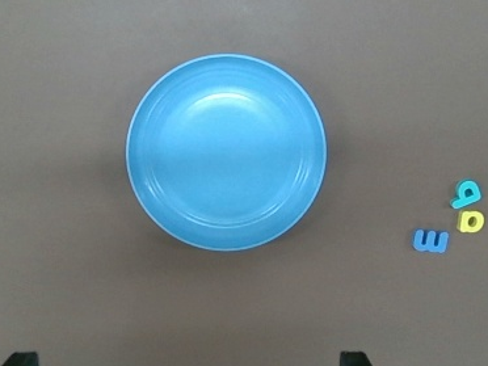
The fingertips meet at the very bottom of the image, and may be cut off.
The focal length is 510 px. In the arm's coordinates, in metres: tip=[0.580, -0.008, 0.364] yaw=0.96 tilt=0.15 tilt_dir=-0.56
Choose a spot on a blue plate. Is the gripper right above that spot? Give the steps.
Blue plate: pixel (226, 144)
Spot straight below the gripper: (209, 147)
Gap right in the image ≈ 0.017 m
Gap up in the image ≈ 0.002 m
Image right, in the arm's axes = (cos(yaw), sin(yaw)) = (cos(0.96), sin(0.96)) = (0.574, 0.819)
Image up, in the arm's axes = (-sin(yaw), cos(yaw)) = (-0.819, 0.574)
Move = gap right × image right + gap up × image up = 0.017 × (0.574, 0.819) + 0.002 × (-0.819, 0.574) = (0.008, 0.015) m
Target = tip + move = (0.580, -0.008) + (0.008, 0.015) = (0.588, 0.007) m
Distance to move = √(0.008² + 0.015²) = 0.017 m
Lined up (within 0.02 m)? 0.017 < 0.02, so yes
